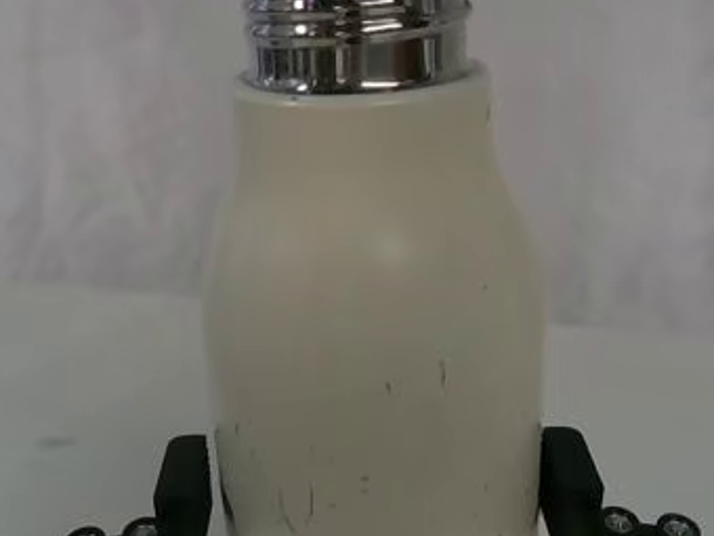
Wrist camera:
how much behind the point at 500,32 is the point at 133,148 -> I'd say 103 mm.
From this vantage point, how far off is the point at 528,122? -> Around 507 mm.
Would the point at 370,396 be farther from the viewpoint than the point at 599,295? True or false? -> False
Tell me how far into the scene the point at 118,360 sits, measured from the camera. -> The point at 118,360 sits about 492 mm away.
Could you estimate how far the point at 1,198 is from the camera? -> About 641 mm.
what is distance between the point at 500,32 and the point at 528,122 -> That's roughly 58 mm.
